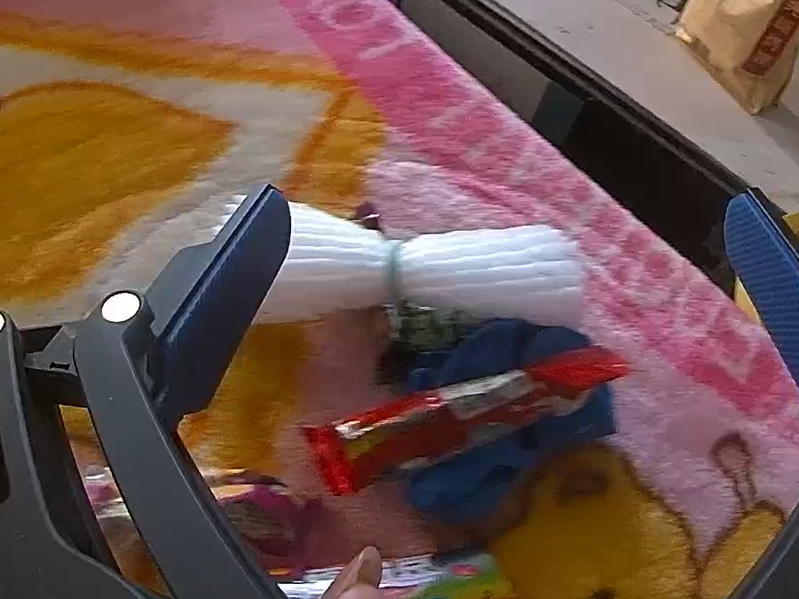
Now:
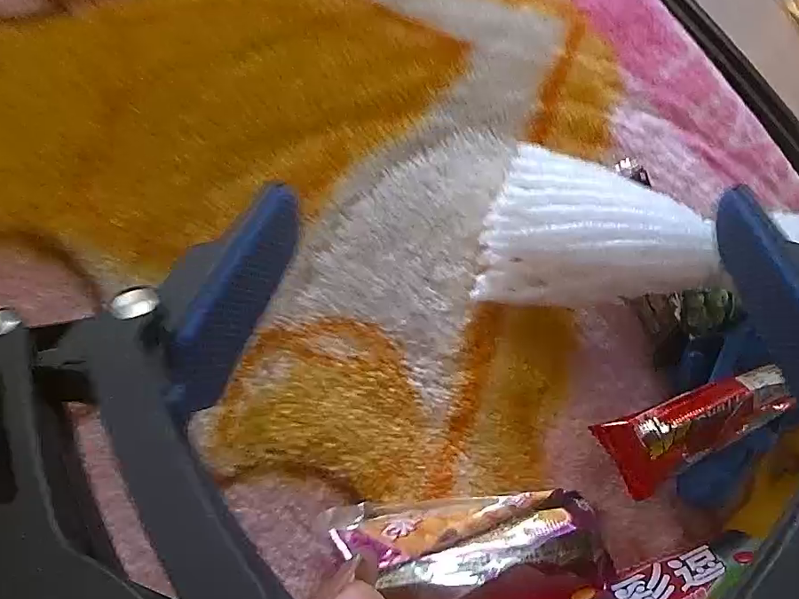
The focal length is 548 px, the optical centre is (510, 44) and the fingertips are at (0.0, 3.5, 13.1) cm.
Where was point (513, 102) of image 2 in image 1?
[268, 166]
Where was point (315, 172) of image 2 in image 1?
[105, 229]
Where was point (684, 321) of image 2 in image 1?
[404, 339]
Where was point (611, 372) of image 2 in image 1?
[339, 384]
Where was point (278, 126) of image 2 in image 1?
[81, 198]
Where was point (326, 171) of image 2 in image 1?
[112, 228]
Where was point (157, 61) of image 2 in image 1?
[5, 160]
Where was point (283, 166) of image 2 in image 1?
[83, 226]
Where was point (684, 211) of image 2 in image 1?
[381, 245]
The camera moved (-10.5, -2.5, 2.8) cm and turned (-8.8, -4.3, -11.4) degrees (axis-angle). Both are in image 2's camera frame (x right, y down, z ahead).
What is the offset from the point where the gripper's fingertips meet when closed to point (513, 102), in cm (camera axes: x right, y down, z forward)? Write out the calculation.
Match in image 1: (268, 166)
Lens distortion: too large to triangulate
Depth ≈ 22.3 cm
Right of the camera = (x - centre x) · depth / focal length = (513 - 510) · 22.3 / 548 = 0.1 cm
Down from the camera = (y - centre y) · depth / focal length = (102 - 44) · 22.3 / 548 = 2.4 cm
From the fingertips = (right, down, depth) - fingertips = (0.1, 2.4, 22.3) - (0.0, 3.5, 13.1) = (0.1, -1.1, 9.2) cm
Is that point where the fingertips would close? no
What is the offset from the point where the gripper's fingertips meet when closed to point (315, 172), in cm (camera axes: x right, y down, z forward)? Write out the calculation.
Match in image 1: (105, 229)
Lens distortion: too large to triangulate
Depth ≈ 16.4 cm
Right of the camera ≈ -6.2 cm
Down from the camera ≈ 4.1 cm
From the fingertips = (right, down, depth) - fingertips = (-6.2, 4.1, 16.4) - (0.0, 3.5, 13.1) = (-6.2, 0.6, 3.3) cm
Is that point where the fingertips would close? no
